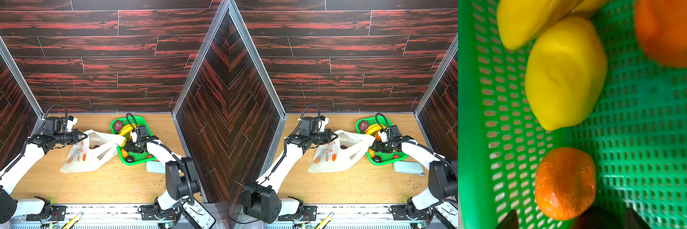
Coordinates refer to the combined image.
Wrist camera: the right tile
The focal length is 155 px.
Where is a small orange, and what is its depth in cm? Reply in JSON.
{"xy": [565, 183], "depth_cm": 12.8}
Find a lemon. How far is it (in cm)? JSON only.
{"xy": [564, 73], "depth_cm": 11.0}
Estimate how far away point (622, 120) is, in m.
0.15
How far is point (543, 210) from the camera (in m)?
0.13
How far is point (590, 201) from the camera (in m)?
0.14
